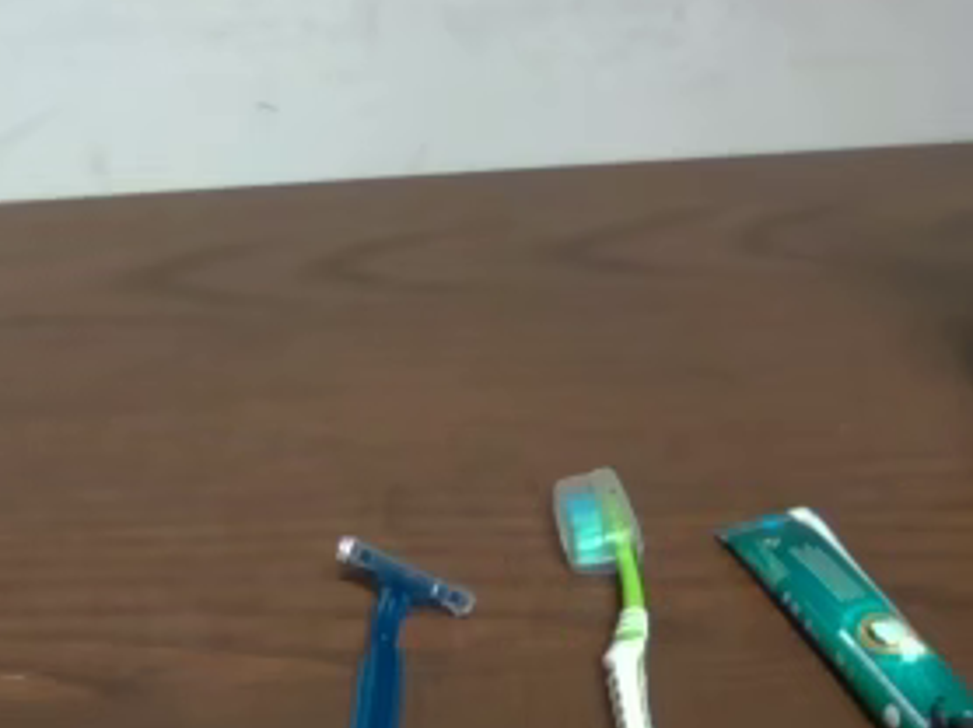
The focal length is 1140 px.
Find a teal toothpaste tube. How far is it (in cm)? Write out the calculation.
Location: (901, 680)
Endpoints: (820, 653), (884, 598)
Size in the image = √((884 − 820)² + (653 − 598)²) = 84 px
Actual size ≈ 2.4 cm
Distance = focal length × actual size / size in the image = 1140 × 2.4 / 84 = 32.6 cm
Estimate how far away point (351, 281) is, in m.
0.525
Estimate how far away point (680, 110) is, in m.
0.612
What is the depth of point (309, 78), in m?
0.583
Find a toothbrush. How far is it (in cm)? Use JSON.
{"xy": [596, 523], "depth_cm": 35.9}
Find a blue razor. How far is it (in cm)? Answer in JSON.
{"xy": [411, 589], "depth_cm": 34.9}
